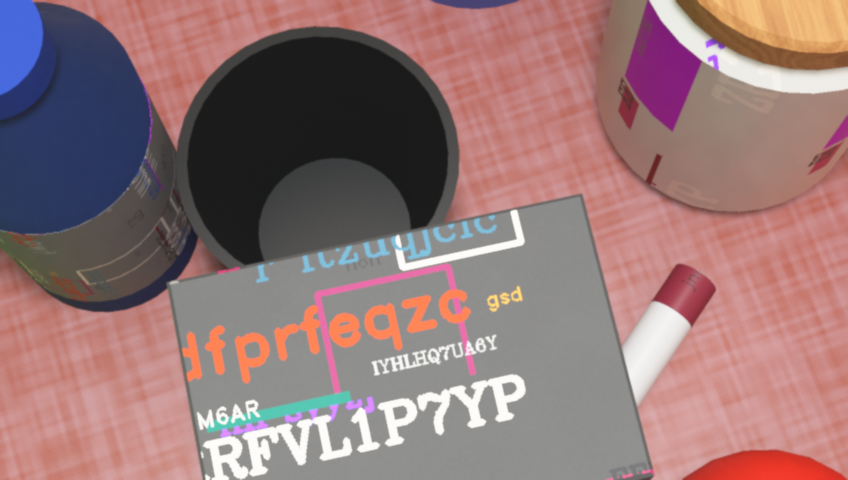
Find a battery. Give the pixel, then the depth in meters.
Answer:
(665, 326), 0.481 meters

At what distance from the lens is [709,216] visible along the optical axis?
1.656ft

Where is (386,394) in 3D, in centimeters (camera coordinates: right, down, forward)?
(-0.7, 3.1, 32.5)

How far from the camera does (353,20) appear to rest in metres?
0.523

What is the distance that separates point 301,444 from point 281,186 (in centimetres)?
19.2

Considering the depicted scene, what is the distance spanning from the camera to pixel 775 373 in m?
0.492

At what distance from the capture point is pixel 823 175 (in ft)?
1.627

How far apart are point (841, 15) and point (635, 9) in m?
0.059

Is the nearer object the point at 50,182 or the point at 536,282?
the point at 536,282

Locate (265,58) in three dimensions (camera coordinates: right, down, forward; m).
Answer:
(-0.043, -0.049, 0.445)

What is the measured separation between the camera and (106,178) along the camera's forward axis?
40.0 cm

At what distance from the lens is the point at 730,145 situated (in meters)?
0.442

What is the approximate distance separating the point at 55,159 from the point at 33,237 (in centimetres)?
3.5

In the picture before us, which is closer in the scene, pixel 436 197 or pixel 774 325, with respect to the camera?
pixel 436 197

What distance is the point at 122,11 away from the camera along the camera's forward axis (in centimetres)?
52.5

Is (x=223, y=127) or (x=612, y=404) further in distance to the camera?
(x=223, y=127)

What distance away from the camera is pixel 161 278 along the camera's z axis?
48.9 cm

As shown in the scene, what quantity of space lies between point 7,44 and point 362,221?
16.3 centimetres
